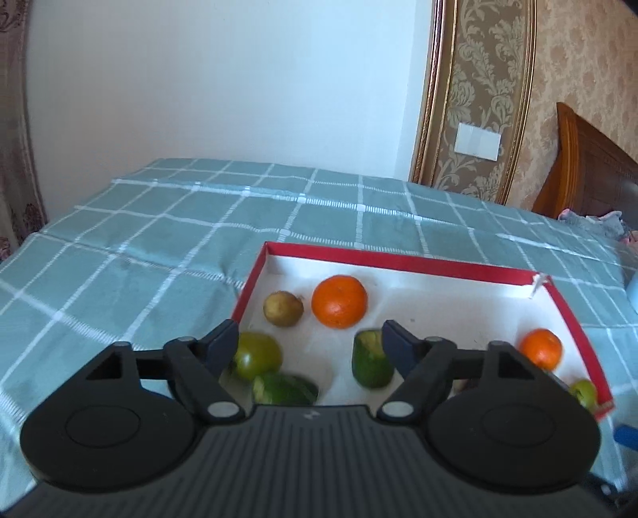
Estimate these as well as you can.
[INFO] width across the brown fruit: 3.1 centimeters.
[INFO] Distance (the green tomato near (x=257, y=355), the shallow red box near (x=399, y=263)): 16.4 centimeters.
